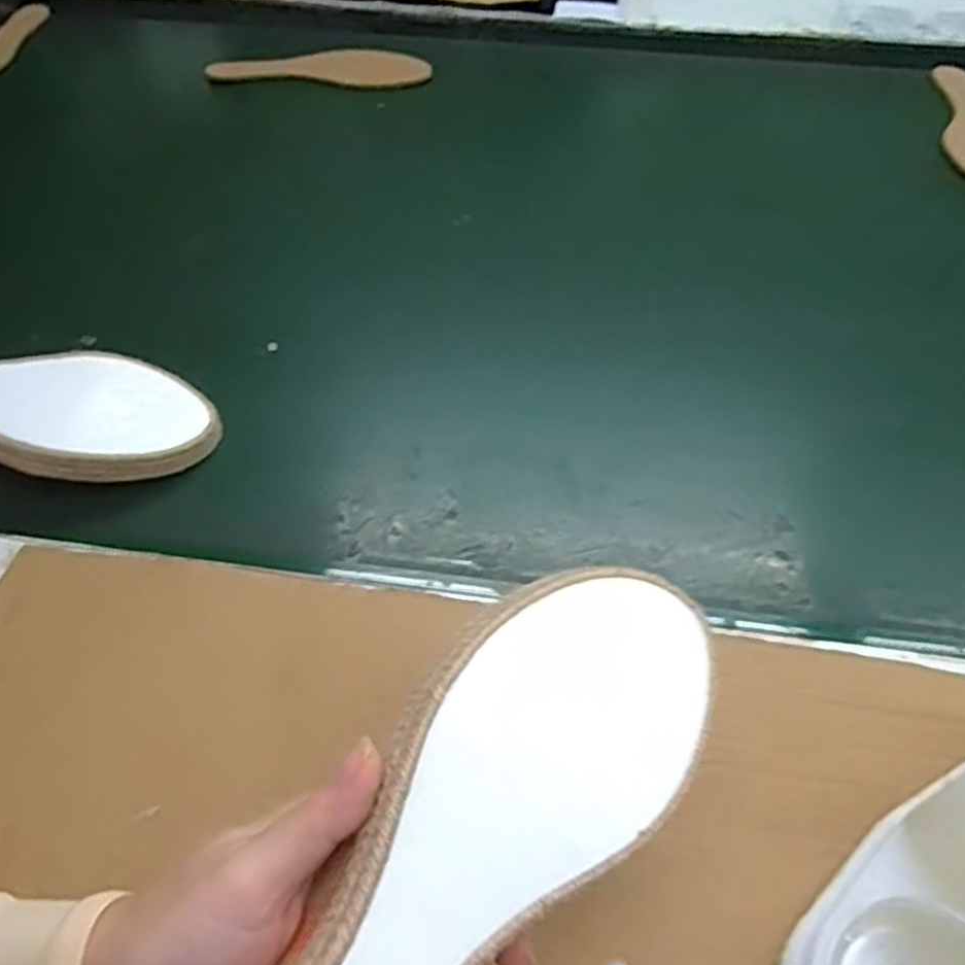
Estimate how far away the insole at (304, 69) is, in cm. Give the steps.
Edges: (203, 69), (432, 68)
True span ≈ 25.3 cm
Span in pixels = √((432 − 203)² + (69 − 68)²) = 229 px
Focal length ≈ 780 px
Depth = focal length × true span ÷ span in pixels = 780 × 25.3 ÷ 229 = 86.2 cm
